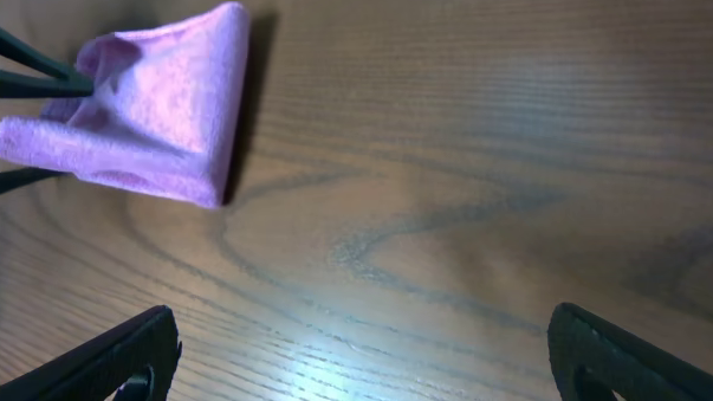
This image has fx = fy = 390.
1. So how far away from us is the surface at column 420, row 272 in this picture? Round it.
Looks like 20 centimetres.
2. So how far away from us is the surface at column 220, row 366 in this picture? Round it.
Looks like 22 centimetres.
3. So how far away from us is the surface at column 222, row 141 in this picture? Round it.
Looks like 24 centimetres.
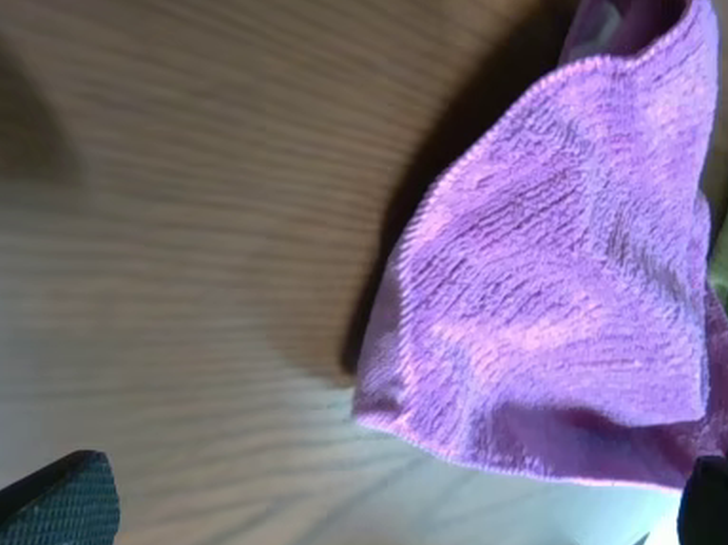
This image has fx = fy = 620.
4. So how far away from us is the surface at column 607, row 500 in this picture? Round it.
Looks like 57 centimetres.
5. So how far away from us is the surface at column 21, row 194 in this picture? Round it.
Looks like 12 centimetres.
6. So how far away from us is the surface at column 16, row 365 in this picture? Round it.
Looks like 14 centimetres.
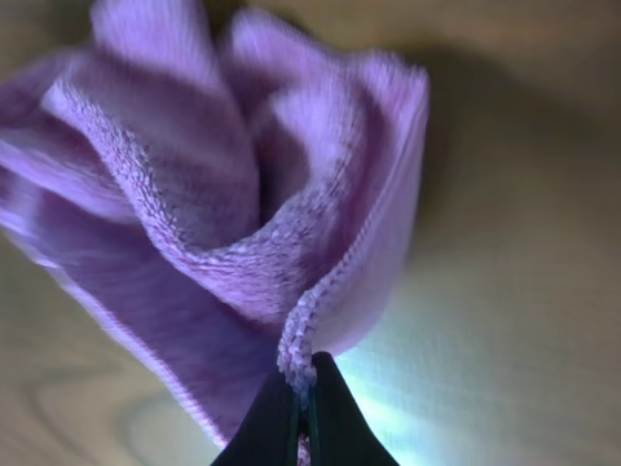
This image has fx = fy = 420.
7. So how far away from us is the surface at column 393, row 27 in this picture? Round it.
Looks like 20 centimetres.
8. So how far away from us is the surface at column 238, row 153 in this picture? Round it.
Looks like 20 centimetres.
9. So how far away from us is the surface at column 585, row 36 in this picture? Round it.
Looks like 17 centimetres.
